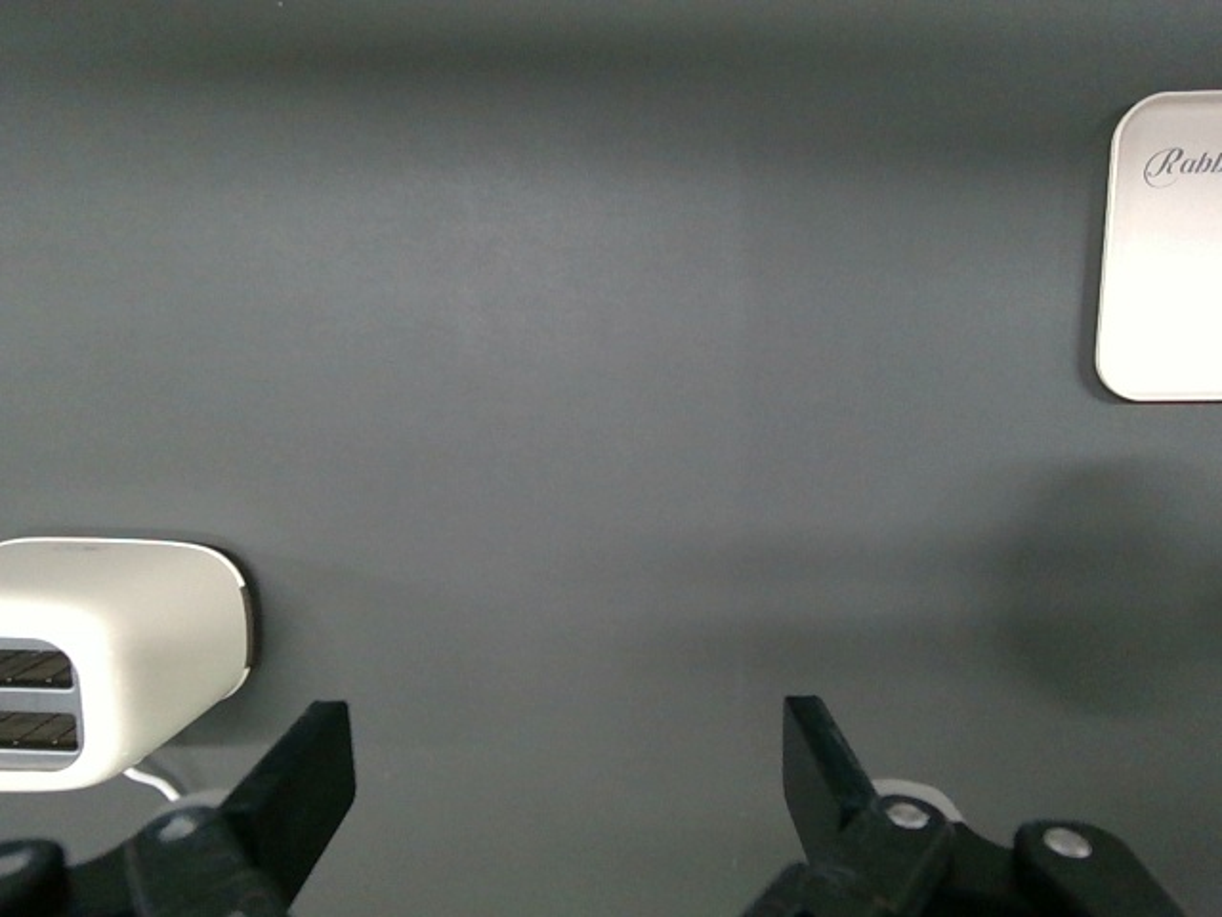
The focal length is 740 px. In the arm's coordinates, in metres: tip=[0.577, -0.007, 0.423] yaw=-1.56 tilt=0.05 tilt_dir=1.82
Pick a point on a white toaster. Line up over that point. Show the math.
White toaster: at (115, 660)
Where the gripper would land: (632, 490)
Error right in the picture ≈ -0.320 m
Error up in the picture ≈ -0.081 m
Picture right, in the arm's axes = (cos(yaw), sin(yaw)) = (cos(-1.56), sin(-1.56)) = (0.011, -1.000)
Picture up, in the arm's axes = (-sin(yaw), cos(yaw)) = (1.000, 0.011)
Move = error right × picture right + error up × picture up = -0.320 × (0.011, -1.000) + (-0.081) × (1.000, 0.011) = (-0.085, 0.319) m
Goal = tip + move = (0.577, -0.007) + (-0.085, 0.319) = (0.492, 0.312) m
Length of the move = √((-0.085)² + 0.319²) = 0.330 m
Lined up before moving (within 0.02 m)? 0.330 ≥ 0.02, so no
